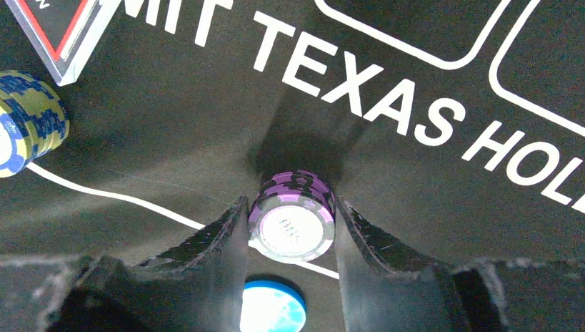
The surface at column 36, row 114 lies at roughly 0.131 m from the camera.
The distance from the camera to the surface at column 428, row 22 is 0.119 m.
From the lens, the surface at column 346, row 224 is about 0.107 m away.
